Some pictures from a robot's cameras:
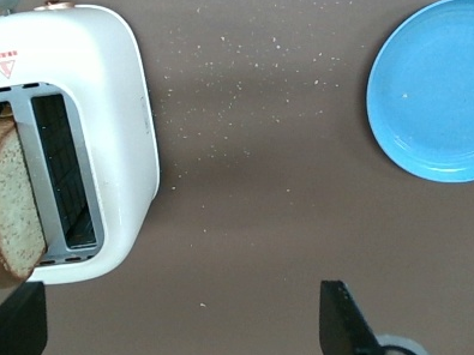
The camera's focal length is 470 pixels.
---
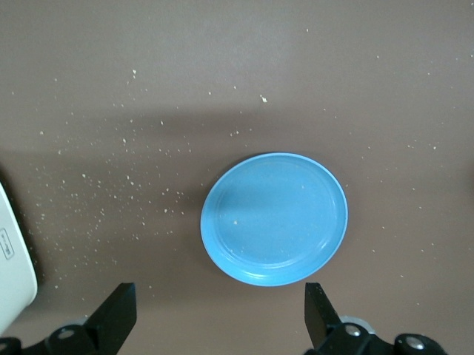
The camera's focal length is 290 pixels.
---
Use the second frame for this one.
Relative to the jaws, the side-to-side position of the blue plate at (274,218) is 58 millimeters to the right.
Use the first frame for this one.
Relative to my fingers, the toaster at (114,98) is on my left.
